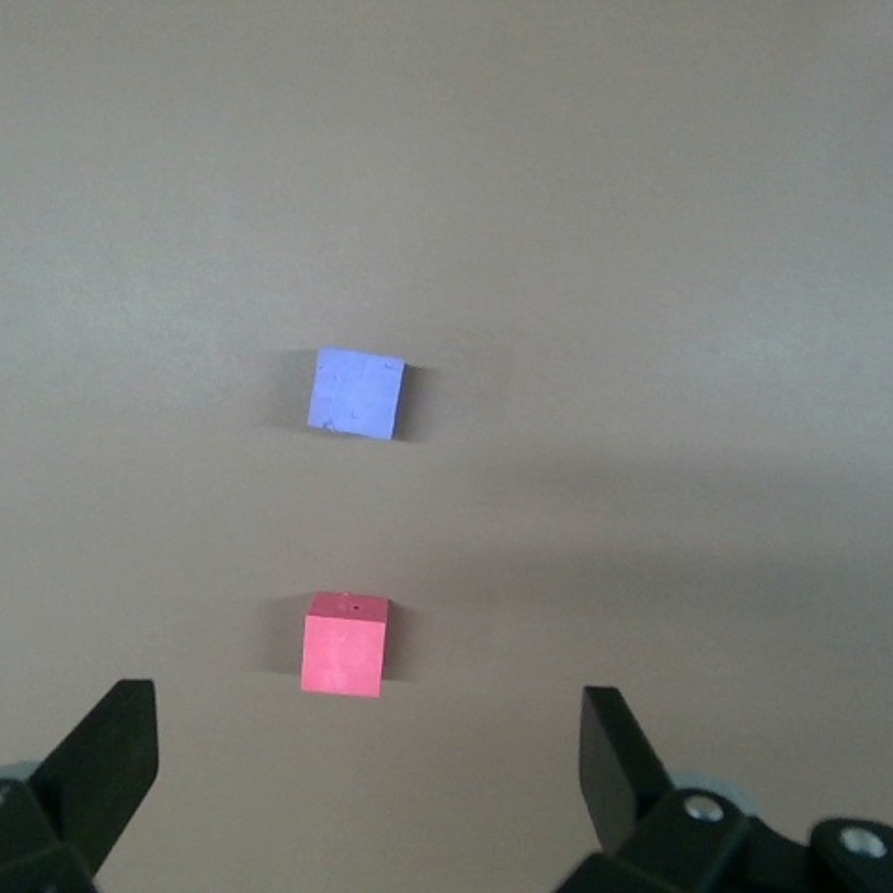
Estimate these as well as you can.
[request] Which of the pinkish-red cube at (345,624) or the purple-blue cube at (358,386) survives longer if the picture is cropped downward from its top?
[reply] The pinkish-red cube
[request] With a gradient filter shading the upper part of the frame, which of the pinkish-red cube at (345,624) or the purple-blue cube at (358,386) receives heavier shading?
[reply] The purple-blue cube
